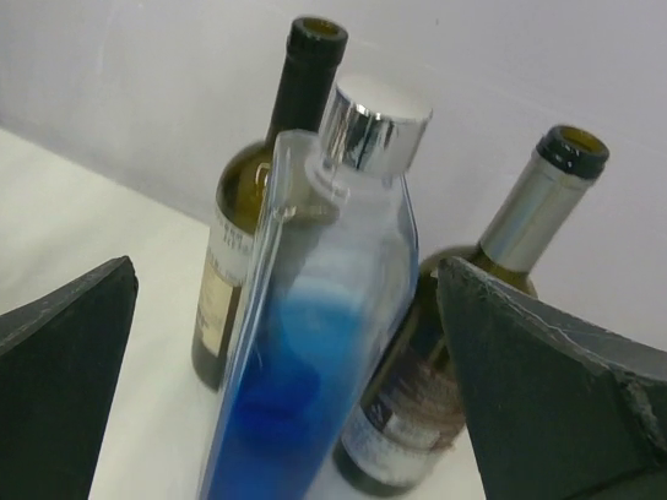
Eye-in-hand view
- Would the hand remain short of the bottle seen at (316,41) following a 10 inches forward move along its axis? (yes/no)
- no
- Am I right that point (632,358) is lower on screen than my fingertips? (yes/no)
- yes
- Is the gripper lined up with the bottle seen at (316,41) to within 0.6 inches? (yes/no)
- no
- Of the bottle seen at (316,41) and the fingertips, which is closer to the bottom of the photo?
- the fingertips
